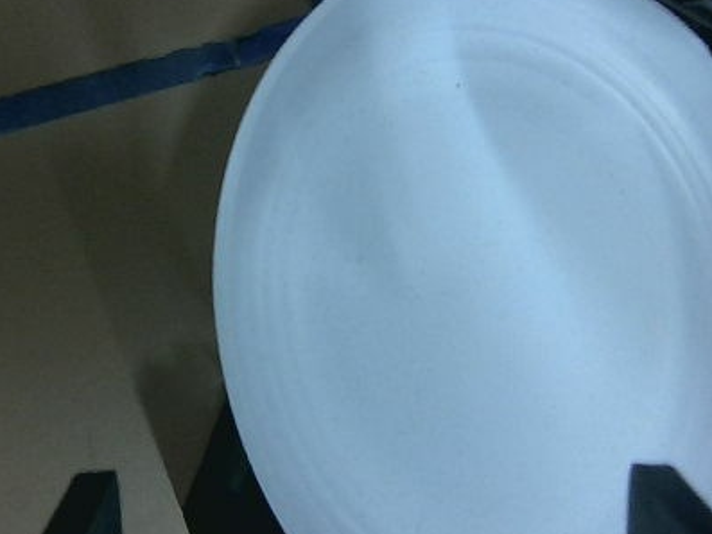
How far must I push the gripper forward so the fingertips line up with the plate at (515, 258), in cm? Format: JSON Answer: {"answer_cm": 9}
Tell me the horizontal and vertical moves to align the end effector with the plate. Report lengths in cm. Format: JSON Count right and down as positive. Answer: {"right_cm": 5, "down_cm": -3}
